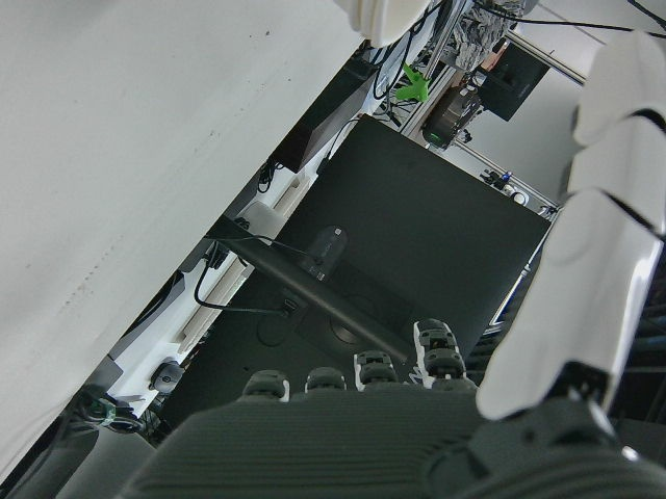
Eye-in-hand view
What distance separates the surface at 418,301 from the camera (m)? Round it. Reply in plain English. The surface at 418,301 appears at a camera distance of 0.66 metres.
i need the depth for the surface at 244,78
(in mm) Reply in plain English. Along the camera's viewing axis, the surface at 244,78 is 362 millimetres out.
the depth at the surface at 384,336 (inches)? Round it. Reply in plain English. The camera is separated from the surface at 384,336 by 23 inches.
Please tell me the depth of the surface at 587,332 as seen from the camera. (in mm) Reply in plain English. The estimated depth of the surface at 587,332 from the camera is 78 millimetres.
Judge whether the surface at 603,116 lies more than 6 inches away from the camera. No
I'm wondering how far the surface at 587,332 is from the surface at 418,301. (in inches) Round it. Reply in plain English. Straight-line distance, the surface at 418,301 to the surface at 587,332: 23 inches.
